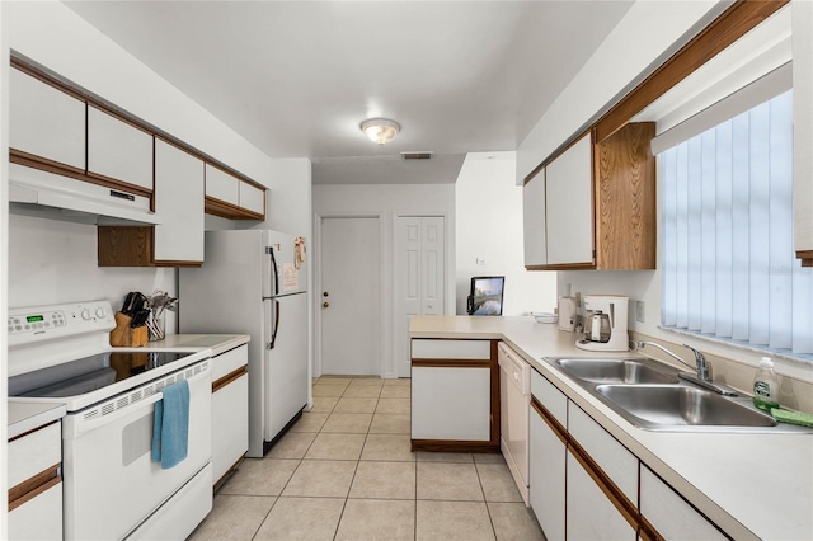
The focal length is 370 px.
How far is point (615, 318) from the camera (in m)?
1.988
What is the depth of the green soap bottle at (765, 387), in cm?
114.9
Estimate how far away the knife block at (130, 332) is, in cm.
211.5
